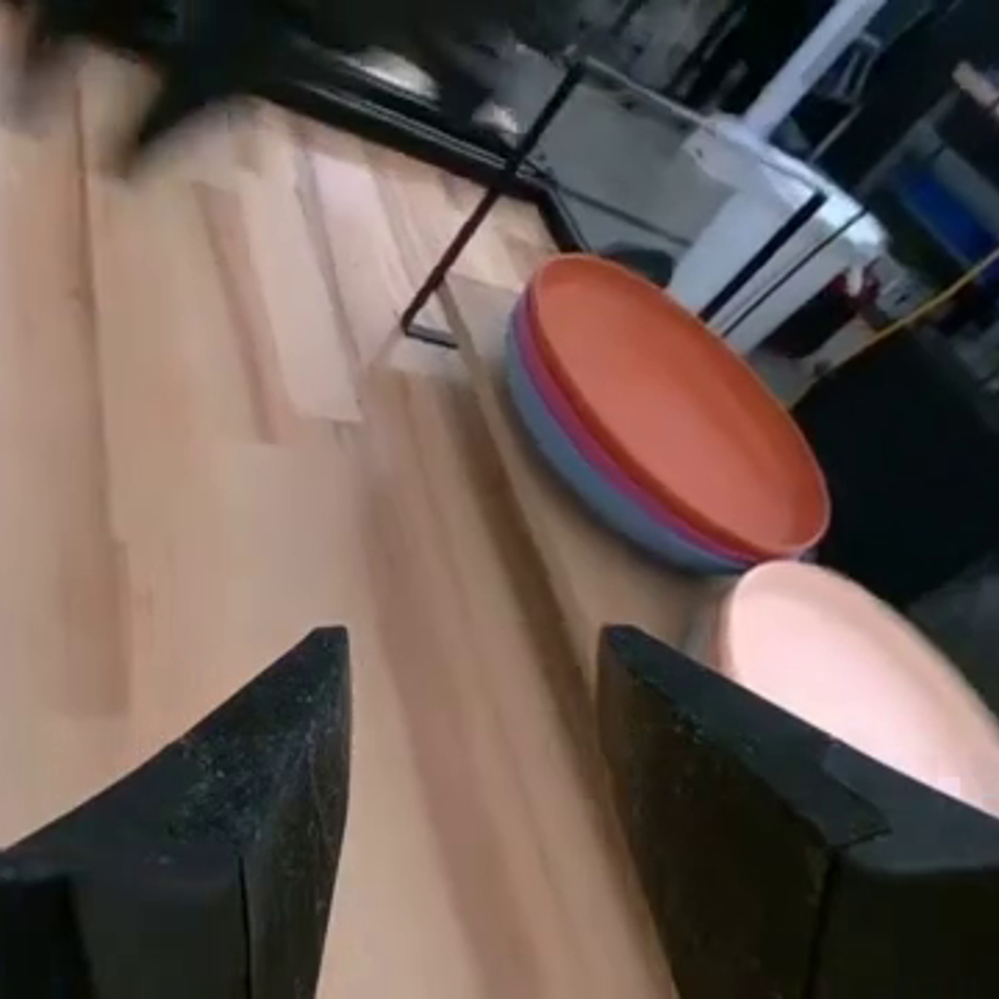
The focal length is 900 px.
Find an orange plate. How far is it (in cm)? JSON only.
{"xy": [686, 417], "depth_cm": 49.9}
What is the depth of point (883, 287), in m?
3.53
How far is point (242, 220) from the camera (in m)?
0.52
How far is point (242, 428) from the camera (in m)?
0.41
